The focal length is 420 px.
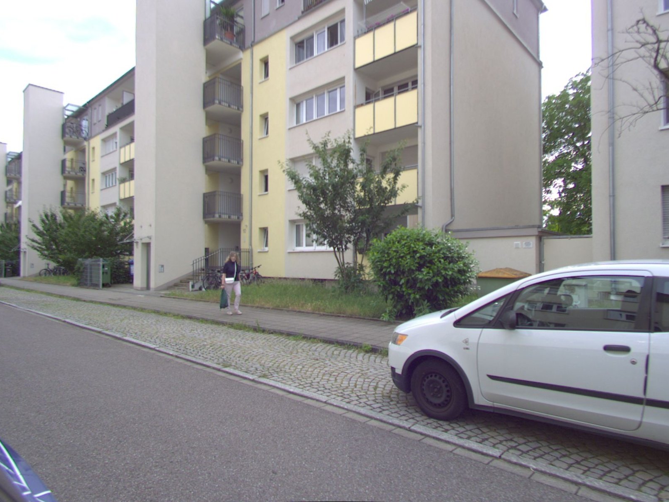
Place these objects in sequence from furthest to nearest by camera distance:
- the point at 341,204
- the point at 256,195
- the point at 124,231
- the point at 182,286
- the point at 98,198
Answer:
the point at 98,198, the point at 124,231, the point at 256,195, the point at 182,286, the point at 341,204

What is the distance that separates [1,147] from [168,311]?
58167mm

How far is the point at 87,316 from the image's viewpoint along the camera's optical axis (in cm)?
1187

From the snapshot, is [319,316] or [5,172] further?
[5,172]

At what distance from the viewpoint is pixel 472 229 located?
1397 centimetres

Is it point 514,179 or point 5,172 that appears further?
point 5,172

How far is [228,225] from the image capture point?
23.5m

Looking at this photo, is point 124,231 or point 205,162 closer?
point 205,162

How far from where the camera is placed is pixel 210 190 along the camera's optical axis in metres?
23.8

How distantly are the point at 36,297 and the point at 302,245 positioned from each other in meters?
12.6

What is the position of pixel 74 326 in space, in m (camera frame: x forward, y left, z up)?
(10.34, 6.40, -1.80)

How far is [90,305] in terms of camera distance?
15.6 meters

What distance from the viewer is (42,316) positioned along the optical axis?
40.4 feet

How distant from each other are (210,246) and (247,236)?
3.47m

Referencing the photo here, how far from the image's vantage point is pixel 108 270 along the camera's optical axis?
72.7ft

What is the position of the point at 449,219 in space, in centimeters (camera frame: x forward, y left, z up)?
(1502, -417, 110)

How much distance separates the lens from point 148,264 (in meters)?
20.7

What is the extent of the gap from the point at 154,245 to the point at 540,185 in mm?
20236

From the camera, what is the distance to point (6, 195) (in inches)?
2103

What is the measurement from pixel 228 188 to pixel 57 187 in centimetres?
2342

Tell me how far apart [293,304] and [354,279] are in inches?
82.6

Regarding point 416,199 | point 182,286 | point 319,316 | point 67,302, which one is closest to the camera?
point 319,316

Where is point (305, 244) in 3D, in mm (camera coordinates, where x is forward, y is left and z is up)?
(18853, 1296, 289)
